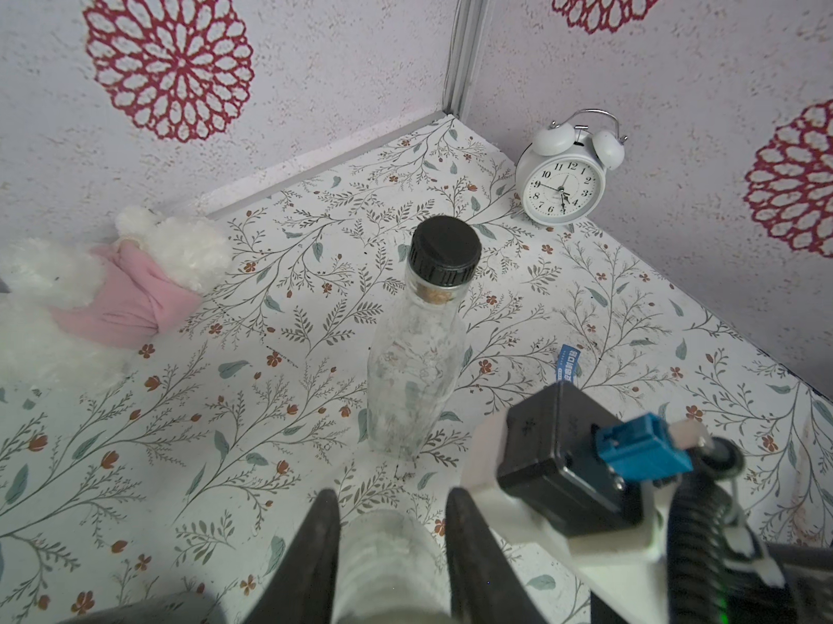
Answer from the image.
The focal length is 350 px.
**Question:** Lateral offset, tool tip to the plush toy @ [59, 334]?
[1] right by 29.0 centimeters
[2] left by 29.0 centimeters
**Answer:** 2

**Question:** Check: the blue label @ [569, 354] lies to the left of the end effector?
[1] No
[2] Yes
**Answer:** 1

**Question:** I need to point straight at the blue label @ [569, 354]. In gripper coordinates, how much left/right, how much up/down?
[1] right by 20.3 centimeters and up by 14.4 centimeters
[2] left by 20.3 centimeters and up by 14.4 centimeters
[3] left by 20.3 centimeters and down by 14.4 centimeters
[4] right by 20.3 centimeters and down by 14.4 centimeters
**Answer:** 4

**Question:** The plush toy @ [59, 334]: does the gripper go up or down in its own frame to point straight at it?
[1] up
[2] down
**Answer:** 2

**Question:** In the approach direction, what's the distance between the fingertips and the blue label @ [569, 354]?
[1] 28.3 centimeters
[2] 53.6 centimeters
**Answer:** 1

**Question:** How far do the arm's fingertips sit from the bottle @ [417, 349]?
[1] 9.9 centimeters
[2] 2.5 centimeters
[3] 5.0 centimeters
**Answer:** 1

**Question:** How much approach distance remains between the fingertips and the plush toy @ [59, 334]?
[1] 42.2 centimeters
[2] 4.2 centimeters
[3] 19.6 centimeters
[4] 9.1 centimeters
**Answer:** 3

